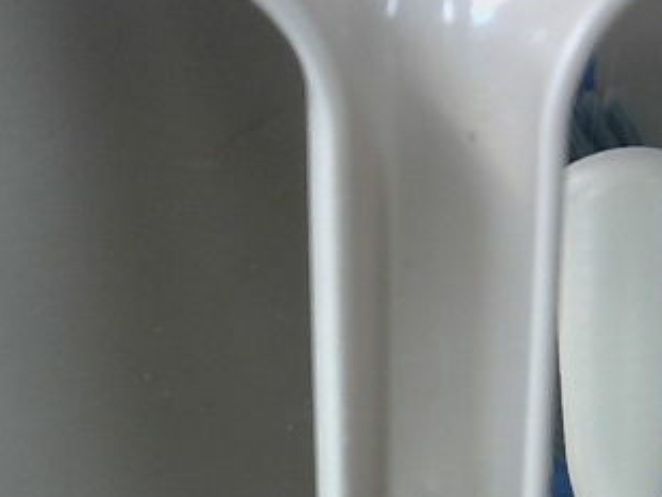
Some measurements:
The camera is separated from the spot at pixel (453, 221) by 14.2 cm.
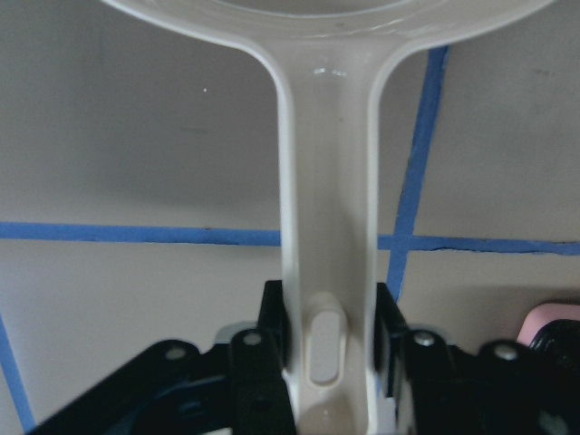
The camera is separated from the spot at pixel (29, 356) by 24.8 cm.
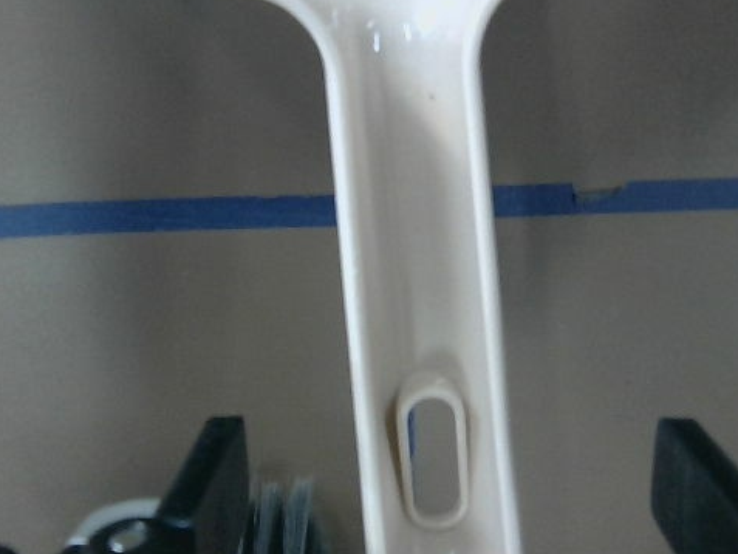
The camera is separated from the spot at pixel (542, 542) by 24.1 cm.
